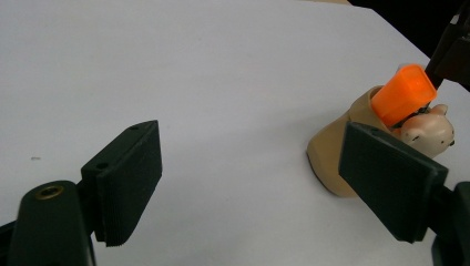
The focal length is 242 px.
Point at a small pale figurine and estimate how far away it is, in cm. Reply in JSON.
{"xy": [430, 128], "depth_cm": 14.3}
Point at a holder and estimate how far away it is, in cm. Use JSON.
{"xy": [332, 158], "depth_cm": 20.0}
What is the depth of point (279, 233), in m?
0.182
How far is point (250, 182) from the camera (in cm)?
20.0
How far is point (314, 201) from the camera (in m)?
0.208
